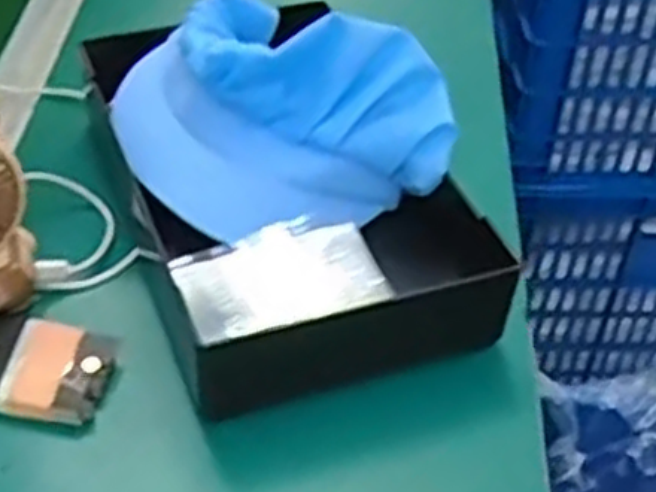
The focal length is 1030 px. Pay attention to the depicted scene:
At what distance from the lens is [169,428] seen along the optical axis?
0.501 meters

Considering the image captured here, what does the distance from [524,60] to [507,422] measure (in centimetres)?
68.1

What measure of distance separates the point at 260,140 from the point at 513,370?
0.184 metres

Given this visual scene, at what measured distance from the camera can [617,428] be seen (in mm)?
733

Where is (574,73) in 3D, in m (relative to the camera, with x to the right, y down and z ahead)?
(0.265, -0.185, 1.121)

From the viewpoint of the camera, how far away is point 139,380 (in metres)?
0.520

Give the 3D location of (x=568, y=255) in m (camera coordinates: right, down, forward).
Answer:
(0.308, 0.012, 1.340)

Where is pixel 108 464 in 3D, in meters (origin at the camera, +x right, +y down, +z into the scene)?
(-0.103, 0.102, 0.482)

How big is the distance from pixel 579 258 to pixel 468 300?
85.6cm

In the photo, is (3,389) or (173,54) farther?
(173,54)

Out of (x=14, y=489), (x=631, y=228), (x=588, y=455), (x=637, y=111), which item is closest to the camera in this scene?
(x=14, y=489)

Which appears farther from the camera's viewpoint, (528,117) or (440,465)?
(528,117)

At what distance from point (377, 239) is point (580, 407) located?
9.83 inches

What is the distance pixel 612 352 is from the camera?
1.454m

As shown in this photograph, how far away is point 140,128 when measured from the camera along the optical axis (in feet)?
1.889

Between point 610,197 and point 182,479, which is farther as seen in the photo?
point 610,197

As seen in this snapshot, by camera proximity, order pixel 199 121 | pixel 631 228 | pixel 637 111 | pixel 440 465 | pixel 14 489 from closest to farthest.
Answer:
pixel 14 489
pixel 440 465
pixel 199 121
pixel 637 111
pixel 631 228

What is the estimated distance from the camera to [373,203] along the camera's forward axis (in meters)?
0.582

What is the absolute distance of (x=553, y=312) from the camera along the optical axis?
140.8 cm

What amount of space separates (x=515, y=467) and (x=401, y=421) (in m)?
0.060

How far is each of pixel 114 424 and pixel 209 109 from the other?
7.21 inches

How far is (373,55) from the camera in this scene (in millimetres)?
573

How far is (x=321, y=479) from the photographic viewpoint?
503 mm
